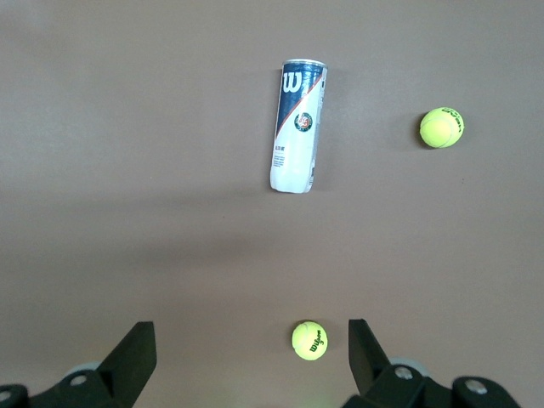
**From where the fingers are now, what move reaches the can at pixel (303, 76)? Give all three directions.**
To get to the can: 6.0 cm right, 22.1 cm up and 38.1 cm forward.

